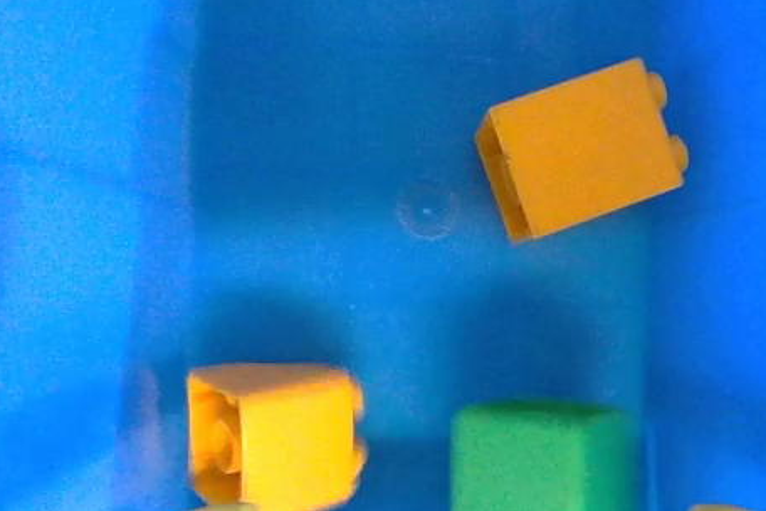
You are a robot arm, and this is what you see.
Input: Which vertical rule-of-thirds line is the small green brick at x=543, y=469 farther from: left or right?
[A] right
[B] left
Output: B
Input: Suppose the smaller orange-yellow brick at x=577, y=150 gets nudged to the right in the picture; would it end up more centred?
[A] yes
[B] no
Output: B
